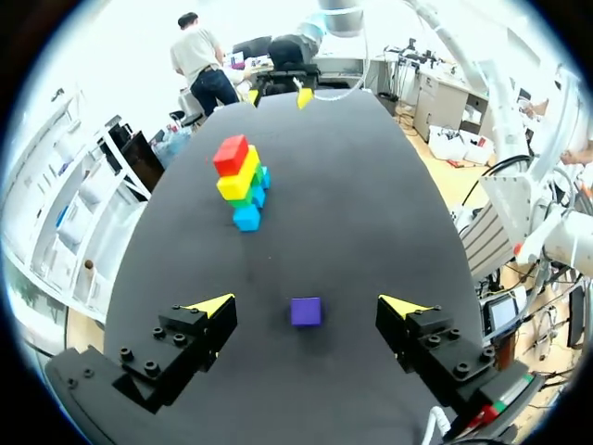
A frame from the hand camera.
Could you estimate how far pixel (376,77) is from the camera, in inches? Around 84.0 inches
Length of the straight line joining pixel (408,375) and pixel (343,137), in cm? Around 48.3 centimeters
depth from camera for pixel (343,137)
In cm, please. Around 43.4 centimeters
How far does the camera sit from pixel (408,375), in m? Around 0.158 meters
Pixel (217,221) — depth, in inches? Around 12.7 inches
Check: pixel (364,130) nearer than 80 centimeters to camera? Yes
